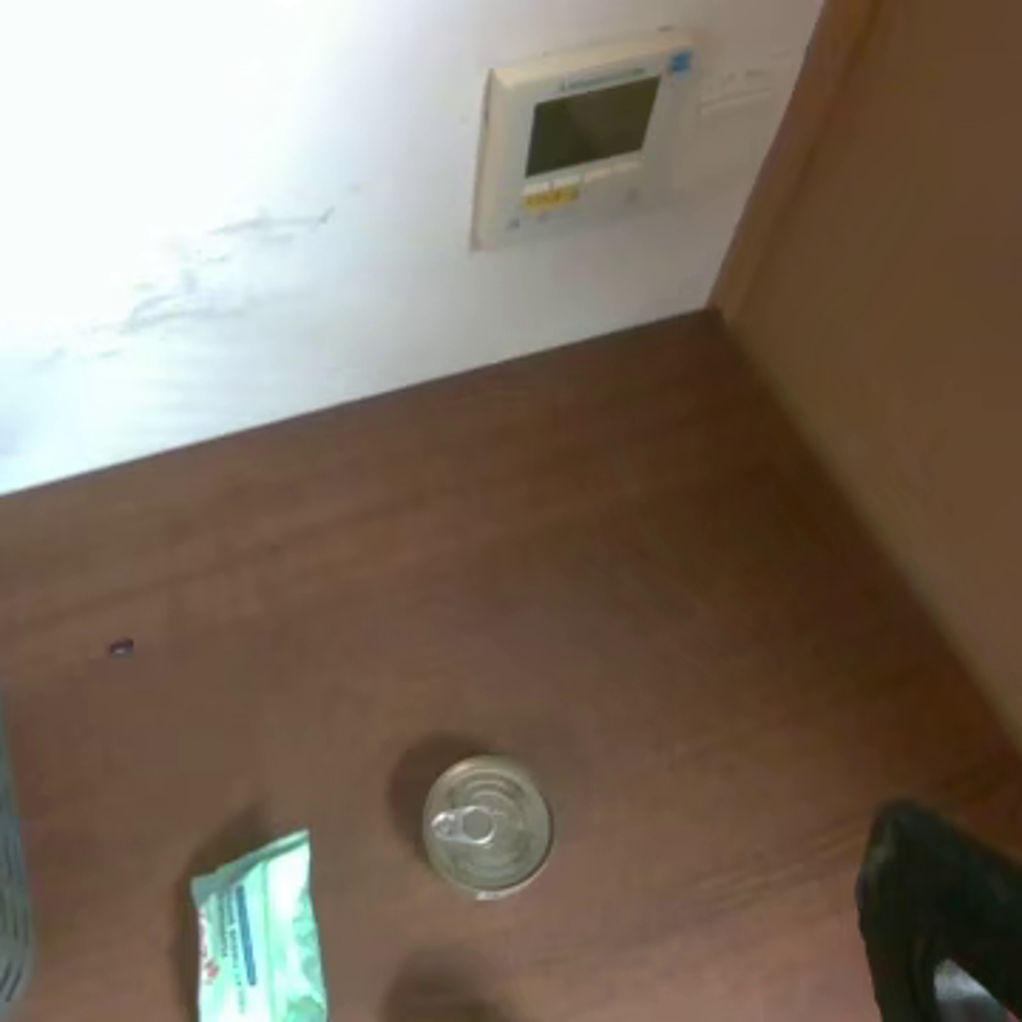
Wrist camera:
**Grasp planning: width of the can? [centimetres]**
7.3

